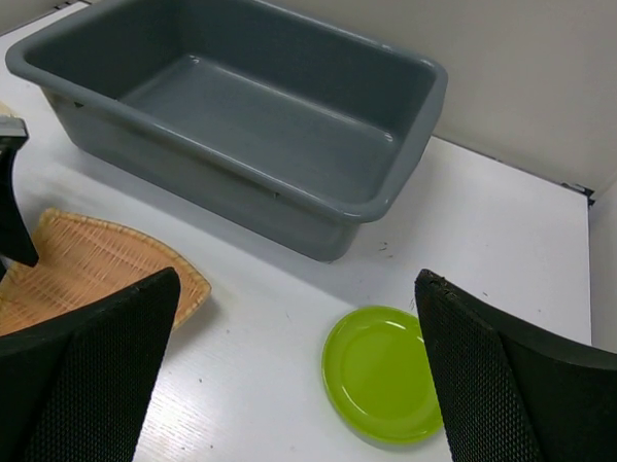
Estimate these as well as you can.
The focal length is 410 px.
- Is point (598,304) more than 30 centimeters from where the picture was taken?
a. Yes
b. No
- a
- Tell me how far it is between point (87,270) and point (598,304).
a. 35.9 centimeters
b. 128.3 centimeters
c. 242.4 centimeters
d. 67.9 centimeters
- d
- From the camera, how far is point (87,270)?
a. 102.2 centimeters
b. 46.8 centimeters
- b
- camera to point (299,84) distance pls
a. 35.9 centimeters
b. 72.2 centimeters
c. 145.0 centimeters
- b
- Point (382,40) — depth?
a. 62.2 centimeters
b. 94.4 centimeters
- a
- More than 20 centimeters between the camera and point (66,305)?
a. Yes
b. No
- a
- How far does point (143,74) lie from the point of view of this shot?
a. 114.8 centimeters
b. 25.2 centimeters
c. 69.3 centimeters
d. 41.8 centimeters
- c
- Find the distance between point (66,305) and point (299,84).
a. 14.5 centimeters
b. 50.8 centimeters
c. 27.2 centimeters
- b
